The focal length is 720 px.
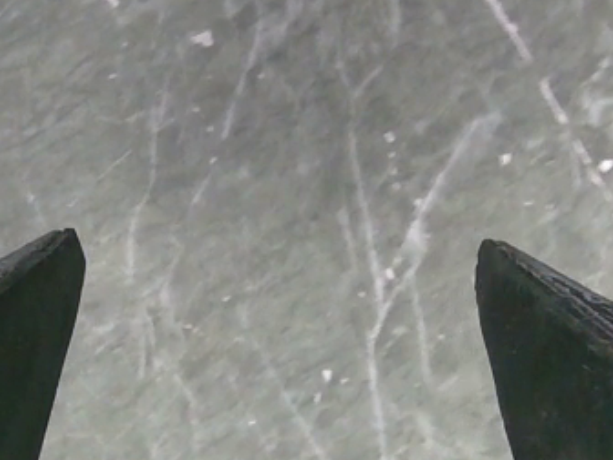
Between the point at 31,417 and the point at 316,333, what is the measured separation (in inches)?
11.62

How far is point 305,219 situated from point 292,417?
11.2cm

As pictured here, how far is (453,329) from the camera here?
0.413 metres

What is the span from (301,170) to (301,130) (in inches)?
1.01

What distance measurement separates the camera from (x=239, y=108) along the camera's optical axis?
44.3cm

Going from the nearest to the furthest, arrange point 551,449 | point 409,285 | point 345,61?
1. point 551,449
2. point 409,285
3. point 345,61

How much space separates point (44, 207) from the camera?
0.436 metres

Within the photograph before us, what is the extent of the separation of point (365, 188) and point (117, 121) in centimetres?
16.1

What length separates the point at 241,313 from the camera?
1.376 ft

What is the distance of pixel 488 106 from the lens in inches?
17.23

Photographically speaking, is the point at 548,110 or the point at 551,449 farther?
the point at 548,110

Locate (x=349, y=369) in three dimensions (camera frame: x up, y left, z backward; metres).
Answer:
(-0.077, -0.024, -0.411)

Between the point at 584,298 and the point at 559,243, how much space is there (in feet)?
1.055

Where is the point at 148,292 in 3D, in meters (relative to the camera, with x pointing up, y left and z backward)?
(-0.036, 0.093, -0.424)

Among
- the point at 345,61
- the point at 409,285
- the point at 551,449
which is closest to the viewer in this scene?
the point at 551,449

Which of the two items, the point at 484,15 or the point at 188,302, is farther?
the point at 484,15

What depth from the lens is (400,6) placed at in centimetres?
45.2

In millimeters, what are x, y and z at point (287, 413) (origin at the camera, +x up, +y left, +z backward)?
(-101, 11, -409)

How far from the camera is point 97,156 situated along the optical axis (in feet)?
1.445

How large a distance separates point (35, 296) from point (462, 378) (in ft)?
1.054

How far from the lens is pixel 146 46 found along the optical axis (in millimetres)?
453

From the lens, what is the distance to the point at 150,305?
1.386ft

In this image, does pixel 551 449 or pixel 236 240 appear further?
pixel 236 240
